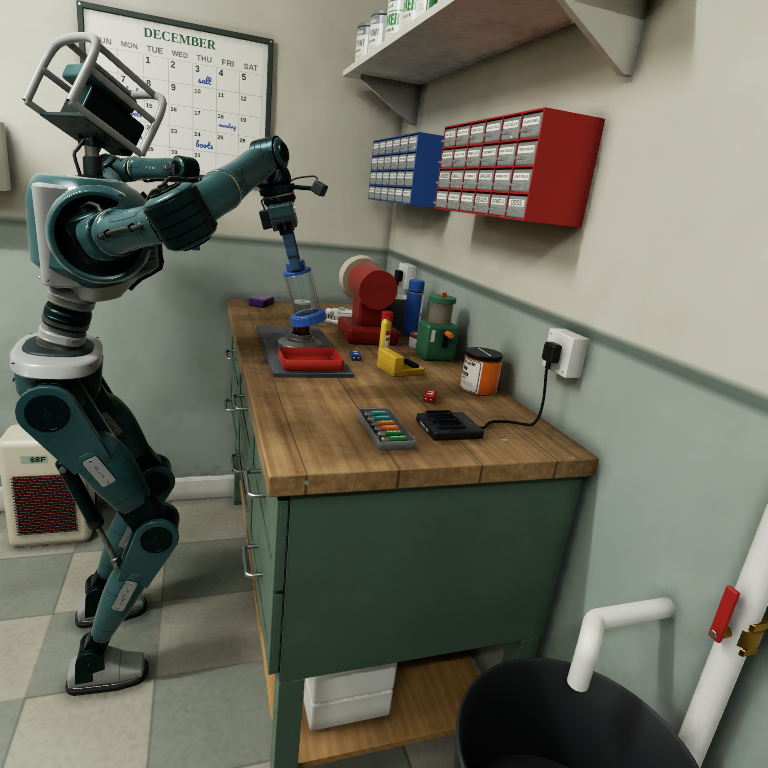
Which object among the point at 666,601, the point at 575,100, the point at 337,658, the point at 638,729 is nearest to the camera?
the point at 638,729

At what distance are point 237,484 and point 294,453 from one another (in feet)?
4.849

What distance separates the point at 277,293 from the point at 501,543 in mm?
1443

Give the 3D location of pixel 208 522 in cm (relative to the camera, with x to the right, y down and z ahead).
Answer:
(-70.9, 56.0, 220.7)

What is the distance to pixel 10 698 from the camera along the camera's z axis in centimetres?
140.1

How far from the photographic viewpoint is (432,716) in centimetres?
135.1

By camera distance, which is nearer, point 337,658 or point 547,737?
point 547,737

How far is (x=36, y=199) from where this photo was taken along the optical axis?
1.074 m

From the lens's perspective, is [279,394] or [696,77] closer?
[696,77]

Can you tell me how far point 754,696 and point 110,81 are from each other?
1520mm

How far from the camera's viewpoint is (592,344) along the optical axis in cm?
109.1

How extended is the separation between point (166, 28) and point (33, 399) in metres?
1.348

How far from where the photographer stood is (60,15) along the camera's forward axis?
1.688m

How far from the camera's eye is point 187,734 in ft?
4.471

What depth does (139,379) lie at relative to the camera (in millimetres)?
2133

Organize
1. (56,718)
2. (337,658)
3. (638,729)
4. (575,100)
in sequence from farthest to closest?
(56,718), (575,100), (337,658), (638,729)

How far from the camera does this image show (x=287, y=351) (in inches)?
55.68

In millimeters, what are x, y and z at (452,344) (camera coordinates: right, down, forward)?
(198, -114, 1579)

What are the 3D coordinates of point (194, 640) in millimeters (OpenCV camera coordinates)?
(-569, 770, 1640)

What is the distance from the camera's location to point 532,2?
1057 millimetres

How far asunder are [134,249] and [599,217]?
2.838 ft

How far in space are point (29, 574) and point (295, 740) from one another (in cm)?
123.6

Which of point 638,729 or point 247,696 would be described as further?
point 247,696
